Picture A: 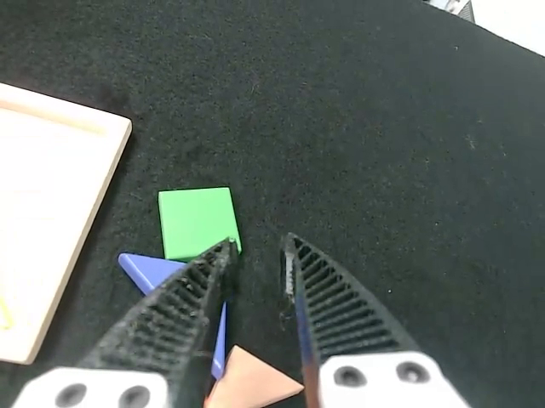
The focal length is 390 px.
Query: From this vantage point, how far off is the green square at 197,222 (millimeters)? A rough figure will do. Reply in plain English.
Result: It's 183 millimetres away.
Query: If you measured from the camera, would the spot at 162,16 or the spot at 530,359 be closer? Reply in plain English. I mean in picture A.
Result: It looks like the spot at 530,359 is nearer.
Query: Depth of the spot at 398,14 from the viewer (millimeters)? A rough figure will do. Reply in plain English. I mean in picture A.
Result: That's 340 millimetres.
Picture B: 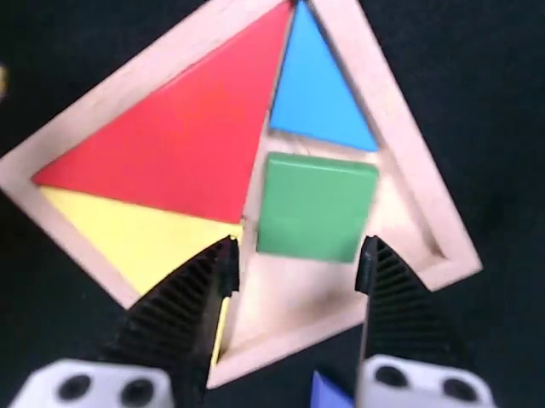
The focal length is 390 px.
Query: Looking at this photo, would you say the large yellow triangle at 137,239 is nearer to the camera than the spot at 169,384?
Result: No.
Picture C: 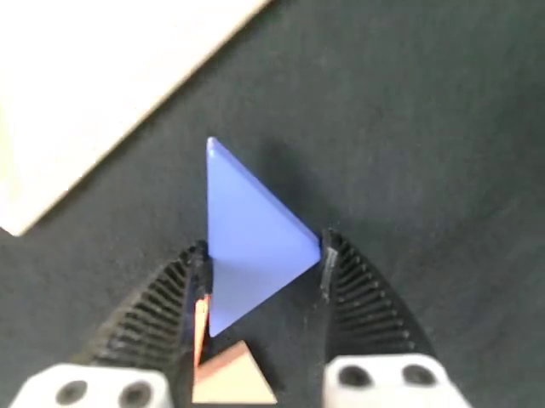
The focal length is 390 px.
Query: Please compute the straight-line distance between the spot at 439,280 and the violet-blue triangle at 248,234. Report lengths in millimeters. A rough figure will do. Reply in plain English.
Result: Close to 79 millimetres.
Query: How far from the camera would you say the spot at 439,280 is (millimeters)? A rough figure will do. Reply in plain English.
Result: Close to 149 millimetres.
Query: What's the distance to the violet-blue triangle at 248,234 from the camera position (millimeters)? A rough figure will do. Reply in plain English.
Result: 123 millimetres from the camera.
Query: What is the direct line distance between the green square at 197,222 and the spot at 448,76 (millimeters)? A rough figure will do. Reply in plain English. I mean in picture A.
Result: I get 247 millimetres.
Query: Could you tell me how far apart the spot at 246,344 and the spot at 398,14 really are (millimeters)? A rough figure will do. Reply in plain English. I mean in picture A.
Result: Estimated: 308 millimetres.
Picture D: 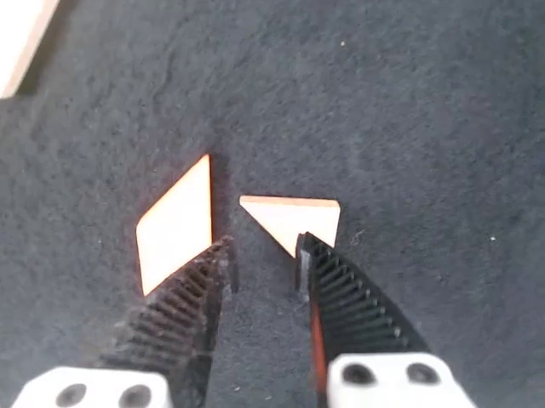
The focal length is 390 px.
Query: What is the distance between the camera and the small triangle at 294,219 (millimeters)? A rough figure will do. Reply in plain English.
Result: Approximately 142 millimetres.
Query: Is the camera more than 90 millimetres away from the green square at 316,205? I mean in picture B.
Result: Yes.
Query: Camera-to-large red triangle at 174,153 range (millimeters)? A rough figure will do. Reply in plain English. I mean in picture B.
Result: I'd say 132 millimetres.
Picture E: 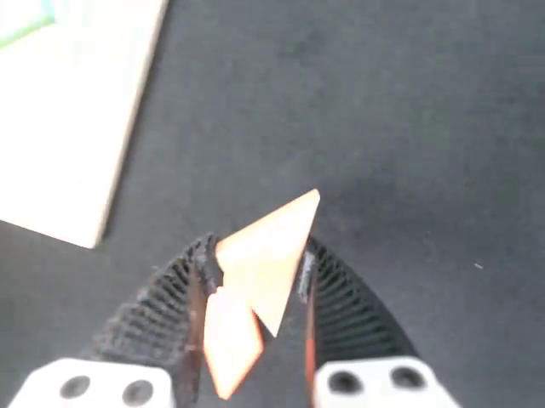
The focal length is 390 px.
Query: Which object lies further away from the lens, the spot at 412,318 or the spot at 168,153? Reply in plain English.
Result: It's the spot at 412,318.
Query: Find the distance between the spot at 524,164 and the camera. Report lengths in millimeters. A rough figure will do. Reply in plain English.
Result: The camera is 173 millimetres from the spot at 524,164.
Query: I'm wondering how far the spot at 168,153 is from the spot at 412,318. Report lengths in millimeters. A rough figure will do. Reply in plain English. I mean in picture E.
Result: 140 millimetres or so.
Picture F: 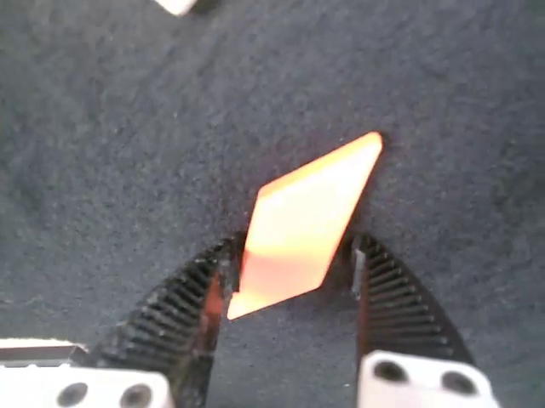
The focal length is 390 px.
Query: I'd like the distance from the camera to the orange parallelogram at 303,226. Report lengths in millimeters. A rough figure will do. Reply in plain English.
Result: Somewhere near 110 millimetres.
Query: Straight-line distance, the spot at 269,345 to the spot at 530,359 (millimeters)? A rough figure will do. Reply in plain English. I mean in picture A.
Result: About 144 millimetres.
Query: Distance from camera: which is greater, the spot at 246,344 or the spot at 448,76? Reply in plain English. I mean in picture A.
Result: The spot at 448,76 is farther.
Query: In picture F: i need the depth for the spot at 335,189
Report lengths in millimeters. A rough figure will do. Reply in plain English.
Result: That's 103 millimetres.
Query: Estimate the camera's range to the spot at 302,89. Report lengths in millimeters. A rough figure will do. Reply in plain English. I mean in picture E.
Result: The spot at 302,89 sits about 161 millimetres away.
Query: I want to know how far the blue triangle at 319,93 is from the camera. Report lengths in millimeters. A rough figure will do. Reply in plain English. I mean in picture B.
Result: It's roughly 125 millimetres from the lens.
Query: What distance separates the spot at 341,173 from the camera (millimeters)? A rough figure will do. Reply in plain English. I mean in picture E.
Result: Roughly 170 millimetres.
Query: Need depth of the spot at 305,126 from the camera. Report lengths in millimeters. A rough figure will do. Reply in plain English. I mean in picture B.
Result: That's 129 millimetres.
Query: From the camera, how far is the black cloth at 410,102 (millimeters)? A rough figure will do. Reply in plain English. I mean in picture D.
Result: That's 131 millimetres.
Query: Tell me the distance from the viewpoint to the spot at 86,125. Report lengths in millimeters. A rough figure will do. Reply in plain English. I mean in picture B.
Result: About 128 millimetres from the camera.
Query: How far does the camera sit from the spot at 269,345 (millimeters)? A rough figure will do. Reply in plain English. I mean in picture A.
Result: About 172 millimetres from the camera.
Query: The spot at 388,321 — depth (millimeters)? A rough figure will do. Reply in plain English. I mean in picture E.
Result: Approximately 92 millimetres.
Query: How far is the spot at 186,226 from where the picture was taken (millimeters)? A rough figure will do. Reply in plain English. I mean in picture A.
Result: 180 millimetres, roughly.
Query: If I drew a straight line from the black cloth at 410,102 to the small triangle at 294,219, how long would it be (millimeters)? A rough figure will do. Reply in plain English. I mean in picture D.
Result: 57 millimetres
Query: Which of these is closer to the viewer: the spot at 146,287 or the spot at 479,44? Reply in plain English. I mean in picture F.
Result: The spot at 479,44 is closer.
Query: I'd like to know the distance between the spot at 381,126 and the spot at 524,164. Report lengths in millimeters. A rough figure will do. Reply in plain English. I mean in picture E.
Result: About 68 millimetres, straight-line.
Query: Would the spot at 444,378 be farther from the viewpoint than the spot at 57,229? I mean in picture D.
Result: No.
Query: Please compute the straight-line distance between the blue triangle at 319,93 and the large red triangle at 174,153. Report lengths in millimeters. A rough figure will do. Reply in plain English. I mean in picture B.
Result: That's roughly 52 millimetres.
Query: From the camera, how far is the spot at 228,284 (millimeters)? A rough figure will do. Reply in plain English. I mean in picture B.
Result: 123 millimetres from the camera.
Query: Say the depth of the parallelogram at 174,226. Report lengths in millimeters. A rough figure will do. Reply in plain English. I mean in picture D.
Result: Estimated at 134 millimetres.
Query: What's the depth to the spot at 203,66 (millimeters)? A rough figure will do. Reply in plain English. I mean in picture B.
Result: 121 millimetres from the camera.
